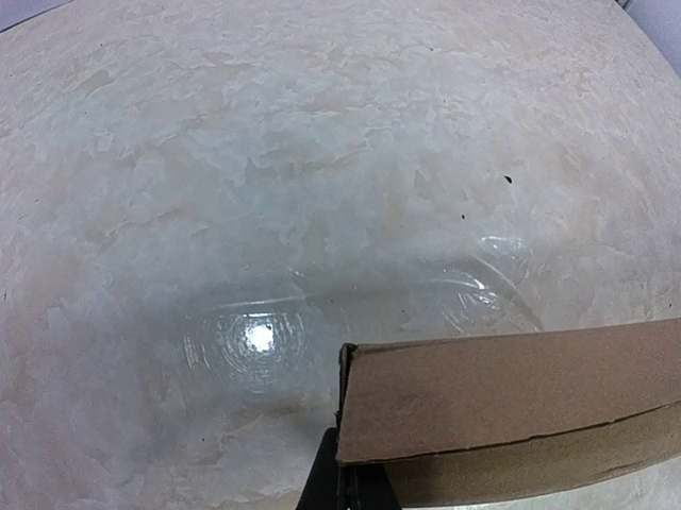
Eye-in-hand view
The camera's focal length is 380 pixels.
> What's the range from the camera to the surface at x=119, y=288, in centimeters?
Close to 19.7 centimeters.
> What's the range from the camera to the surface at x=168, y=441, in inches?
Close to 6.7 inches.
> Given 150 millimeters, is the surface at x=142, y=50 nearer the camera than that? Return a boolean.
false
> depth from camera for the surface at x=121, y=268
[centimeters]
20.2 centimeters.
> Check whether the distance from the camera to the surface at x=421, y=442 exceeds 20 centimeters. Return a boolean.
false
